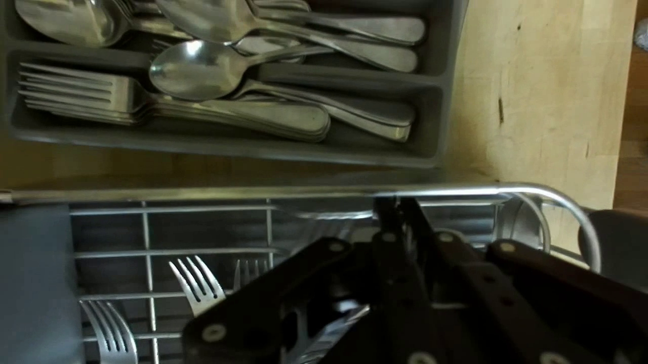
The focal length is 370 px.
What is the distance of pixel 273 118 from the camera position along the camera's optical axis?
0.286 meters

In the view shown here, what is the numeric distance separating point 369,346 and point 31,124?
292mm

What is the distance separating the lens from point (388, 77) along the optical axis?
0.263 metres

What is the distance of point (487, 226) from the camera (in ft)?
0.918

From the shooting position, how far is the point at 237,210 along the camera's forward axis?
10.59 inches

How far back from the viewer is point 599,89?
300 mm

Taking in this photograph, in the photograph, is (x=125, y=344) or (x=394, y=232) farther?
(x=125, y=344)

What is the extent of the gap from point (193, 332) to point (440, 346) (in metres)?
0.053

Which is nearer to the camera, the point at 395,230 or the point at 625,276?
the point at 395,230

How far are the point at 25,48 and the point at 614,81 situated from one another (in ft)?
1.422

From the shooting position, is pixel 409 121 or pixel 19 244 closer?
pixel 19 244

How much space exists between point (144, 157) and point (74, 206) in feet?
0.193

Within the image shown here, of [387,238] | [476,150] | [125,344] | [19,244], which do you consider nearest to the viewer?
[387,238]

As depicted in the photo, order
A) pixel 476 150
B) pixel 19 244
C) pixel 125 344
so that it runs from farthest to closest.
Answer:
pixel 476 150 → pixel 125 344 → pixel 19 244

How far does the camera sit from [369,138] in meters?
0.304

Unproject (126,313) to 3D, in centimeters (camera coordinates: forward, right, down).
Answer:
(27.1, -14.6, 9.5)

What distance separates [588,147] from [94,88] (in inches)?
15.24

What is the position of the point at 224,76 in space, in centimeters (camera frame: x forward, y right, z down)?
(27.0, -7.5, -7.8)

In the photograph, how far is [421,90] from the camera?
272 millimetres

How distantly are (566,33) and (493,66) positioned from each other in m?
0.061

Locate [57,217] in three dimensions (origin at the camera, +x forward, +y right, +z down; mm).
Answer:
(231, -167, 21)

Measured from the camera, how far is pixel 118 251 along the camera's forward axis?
0.877 feet

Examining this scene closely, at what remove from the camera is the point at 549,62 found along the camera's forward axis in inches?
11.72
